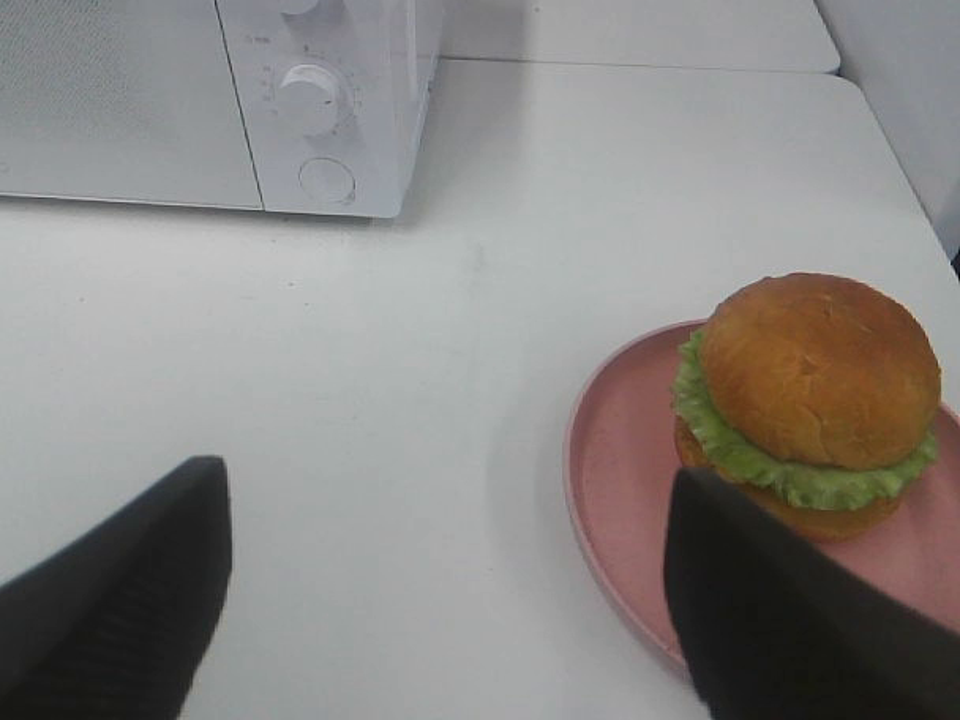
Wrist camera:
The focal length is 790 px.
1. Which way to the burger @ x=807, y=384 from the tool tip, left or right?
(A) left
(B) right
B
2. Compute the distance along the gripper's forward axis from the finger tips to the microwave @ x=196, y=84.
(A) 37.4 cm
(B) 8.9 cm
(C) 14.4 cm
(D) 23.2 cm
A
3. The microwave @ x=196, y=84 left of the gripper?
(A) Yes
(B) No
A
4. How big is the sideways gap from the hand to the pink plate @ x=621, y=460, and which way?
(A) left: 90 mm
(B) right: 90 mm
B
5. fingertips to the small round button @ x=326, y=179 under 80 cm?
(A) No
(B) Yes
B
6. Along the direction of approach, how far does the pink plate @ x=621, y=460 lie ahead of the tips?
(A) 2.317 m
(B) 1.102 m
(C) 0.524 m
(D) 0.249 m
D
